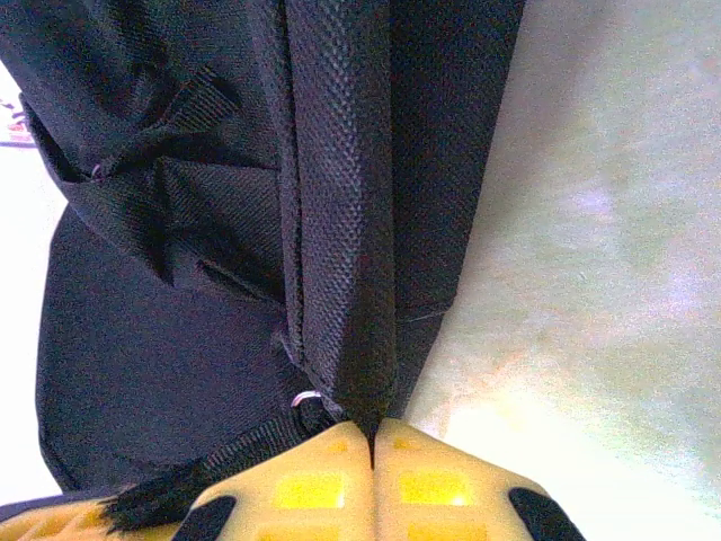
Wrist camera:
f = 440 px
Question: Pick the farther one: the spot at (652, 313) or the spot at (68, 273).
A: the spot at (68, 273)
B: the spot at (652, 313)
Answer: A

